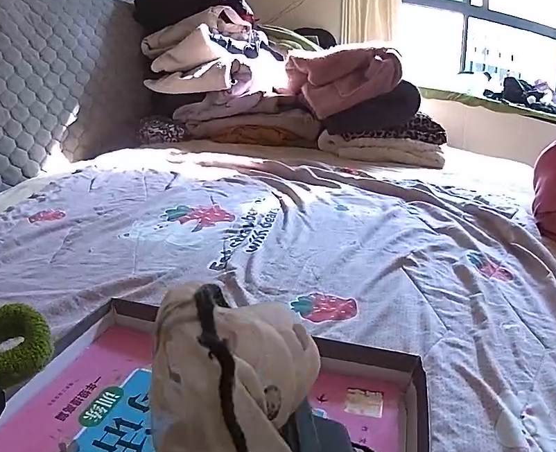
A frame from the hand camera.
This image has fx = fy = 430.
distance from camera to point (550, 40):
2.72 metres
the beige drawstring pouch at (234, 416) range from camera:
0.07 metres
point (168, 62) depth:
1.30 metres
